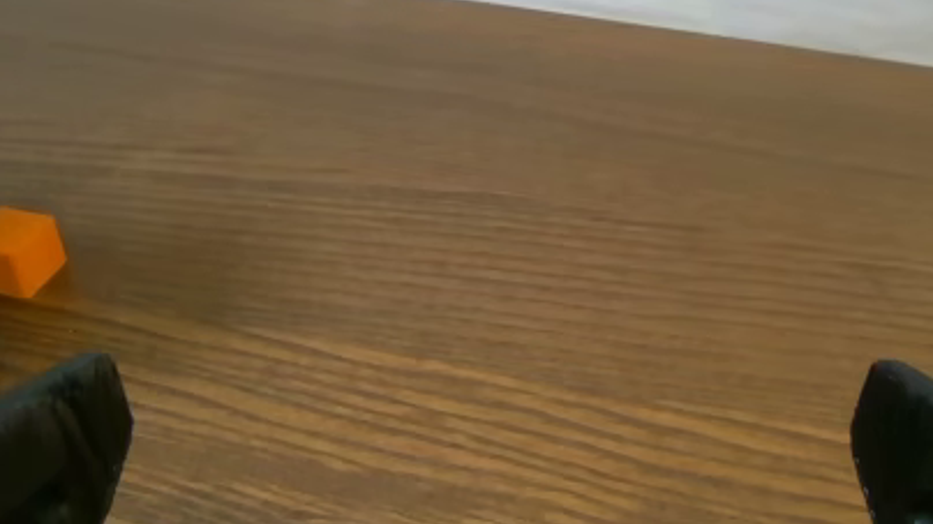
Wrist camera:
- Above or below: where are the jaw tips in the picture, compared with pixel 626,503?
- above
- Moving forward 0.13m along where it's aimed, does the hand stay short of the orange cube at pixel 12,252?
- yep
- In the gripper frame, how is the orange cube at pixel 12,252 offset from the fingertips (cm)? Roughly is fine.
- left 20cm; down 11cm; forward 18cm
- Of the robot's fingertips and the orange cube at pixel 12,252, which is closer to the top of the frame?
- the orange cube at pixel 12,252
